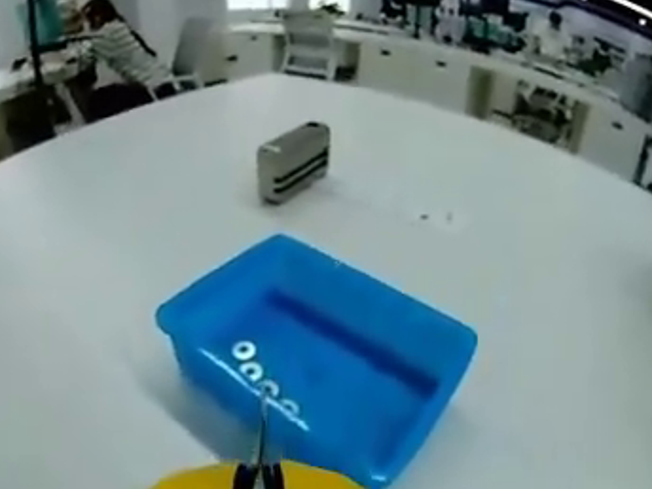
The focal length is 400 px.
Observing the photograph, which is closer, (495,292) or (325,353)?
(325,353)

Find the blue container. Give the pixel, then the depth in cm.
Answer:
(395, 353), 26.9 cm

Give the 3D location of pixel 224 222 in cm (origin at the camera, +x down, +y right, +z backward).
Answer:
(-2.3, -10.4, -40.7)

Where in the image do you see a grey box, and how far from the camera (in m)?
(292,158), 0.434 m

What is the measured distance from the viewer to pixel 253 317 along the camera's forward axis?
11.51 inches

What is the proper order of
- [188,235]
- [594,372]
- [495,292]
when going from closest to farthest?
[594,372], [495,292], [188,235]

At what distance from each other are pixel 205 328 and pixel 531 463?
0.792 feet

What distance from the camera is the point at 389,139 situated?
0.667 metres

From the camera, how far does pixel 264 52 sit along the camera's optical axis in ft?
9.547

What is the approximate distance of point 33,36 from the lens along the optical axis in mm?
1222

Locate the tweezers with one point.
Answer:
[258,448]

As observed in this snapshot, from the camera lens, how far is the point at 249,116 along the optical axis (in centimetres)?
72.8

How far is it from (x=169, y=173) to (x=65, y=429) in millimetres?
378

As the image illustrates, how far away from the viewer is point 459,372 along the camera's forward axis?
0.208 meters

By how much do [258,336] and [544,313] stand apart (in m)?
0.261

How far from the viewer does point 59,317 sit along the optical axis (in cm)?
27.1

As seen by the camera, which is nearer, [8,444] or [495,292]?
[8,444]

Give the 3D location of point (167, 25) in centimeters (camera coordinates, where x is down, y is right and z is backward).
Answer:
(-228.7, -150.7, -344.2)

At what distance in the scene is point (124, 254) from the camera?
347mm

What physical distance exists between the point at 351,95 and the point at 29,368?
34.57 inches
